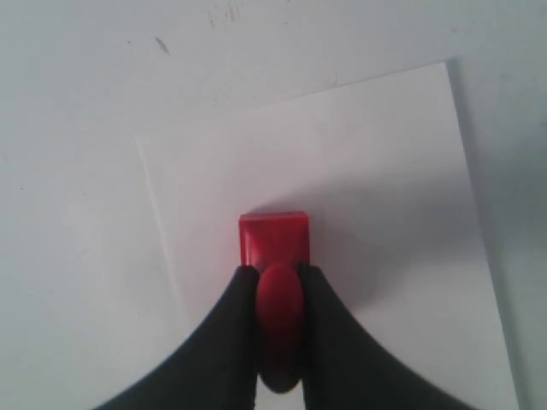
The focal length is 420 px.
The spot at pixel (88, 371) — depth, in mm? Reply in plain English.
The camera is separated from the spot at pixel (88, 371) by 132 millimetres.
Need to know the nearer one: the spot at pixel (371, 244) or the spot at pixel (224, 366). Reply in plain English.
Measured from the camera, the closer of the spot at pixel (371, 244) and the spot at pixel (224, 366) is the spot at pixel (224, 366).
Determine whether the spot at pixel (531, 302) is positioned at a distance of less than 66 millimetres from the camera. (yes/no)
No
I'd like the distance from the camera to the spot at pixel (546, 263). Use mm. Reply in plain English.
The distance between the camera and the spot at pixel (546, 263) comes out to 133 millimetres.
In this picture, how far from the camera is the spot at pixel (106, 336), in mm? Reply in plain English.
The spot at pixel (106, 336) appears at a camera distance of 132 millimetres.
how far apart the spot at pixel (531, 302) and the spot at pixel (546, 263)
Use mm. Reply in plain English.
The distance of the spot at pixel (531, 302) from the spot at pixel (546, 263) is about 13 millimetres.
